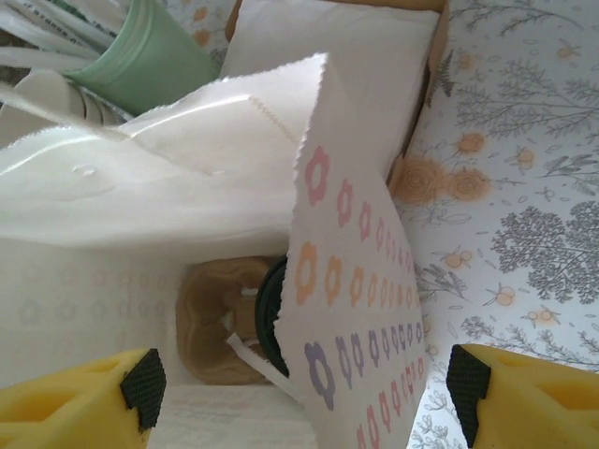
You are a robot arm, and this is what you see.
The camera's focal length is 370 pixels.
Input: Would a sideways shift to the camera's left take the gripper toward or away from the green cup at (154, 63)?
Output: toward
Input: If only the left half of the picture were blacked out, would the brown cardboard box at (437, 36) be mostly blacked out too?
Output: no
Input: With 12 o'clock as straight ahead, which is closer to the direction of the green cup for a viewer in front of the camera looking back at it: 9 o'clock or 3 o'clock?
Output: 3 o'clock
